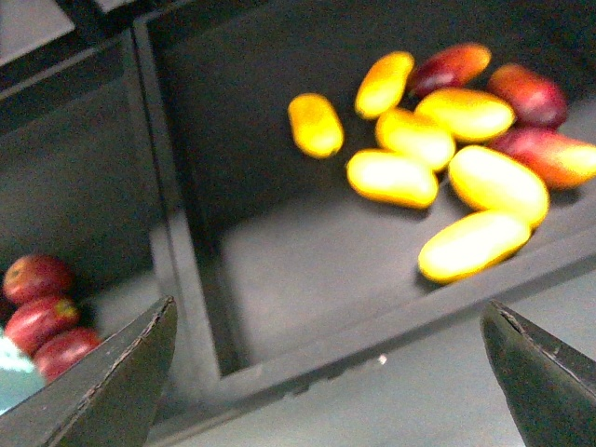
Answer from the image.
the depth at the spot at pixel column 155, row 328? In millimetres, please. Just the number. 85
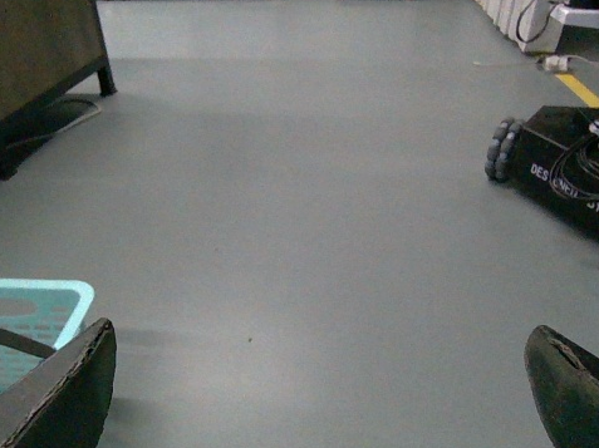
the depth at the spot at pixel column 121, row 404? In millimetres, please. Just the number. 717
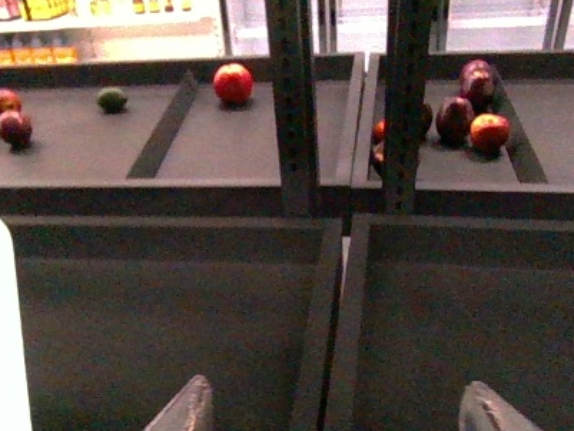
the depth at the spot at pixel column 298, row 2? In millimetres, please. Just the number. 727
